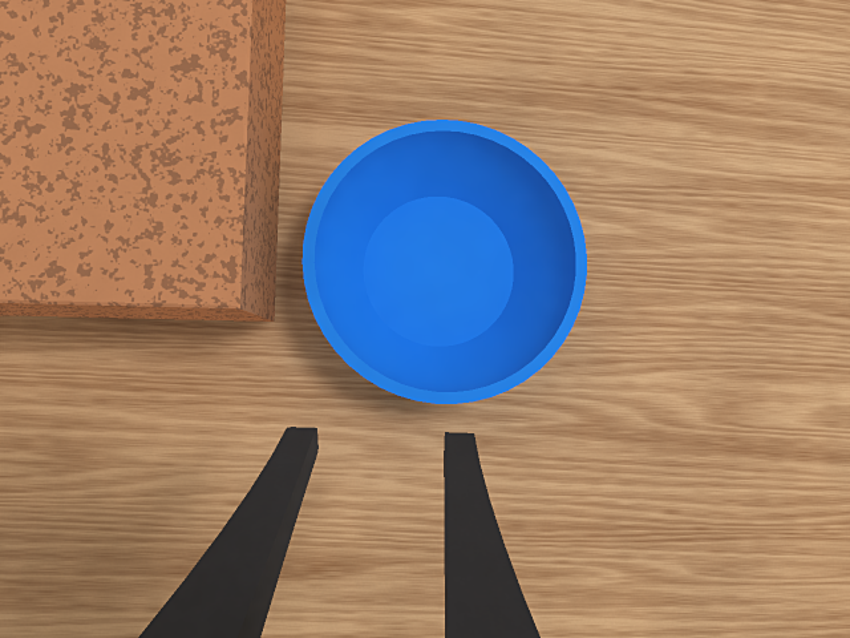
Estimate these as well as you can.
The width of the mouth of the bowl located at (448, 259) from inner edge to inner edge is 0.09 m.
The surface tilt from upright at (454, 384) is 24 degrees.
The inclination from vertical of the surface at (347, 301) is 36 degrees.
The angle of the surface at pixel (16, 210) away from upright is 90 degrees.
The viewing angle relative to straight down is 7 degrees.
